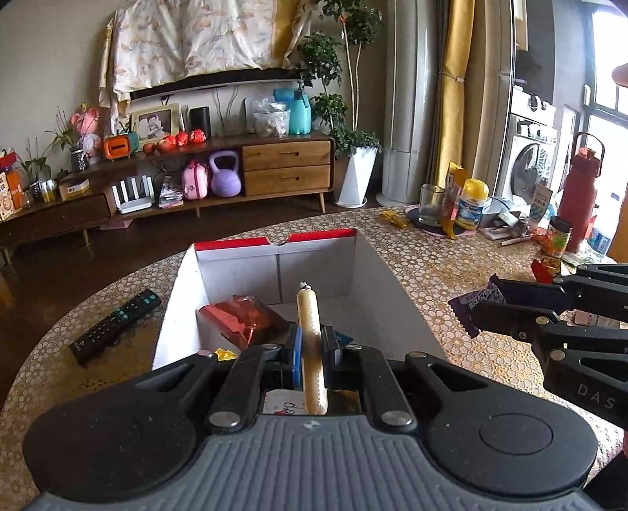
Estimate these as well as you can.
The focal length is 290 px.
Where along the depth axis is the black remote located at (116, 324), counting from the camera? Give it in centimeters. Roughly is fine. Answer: about 32 cm
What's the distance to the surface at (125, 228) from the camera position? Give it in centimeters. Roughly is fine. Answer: about 156 cm
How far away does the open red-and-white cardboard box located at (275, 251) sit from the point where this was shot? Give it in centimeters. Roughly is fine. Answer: about 34 cm
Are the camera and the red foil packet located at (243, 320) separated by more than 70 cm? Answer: no
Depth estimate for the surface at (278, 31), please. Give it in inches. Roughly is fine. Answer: about 50 in
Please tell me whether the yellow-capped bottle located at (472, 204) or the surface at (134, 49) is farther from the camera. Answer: the surface at (134, 49)
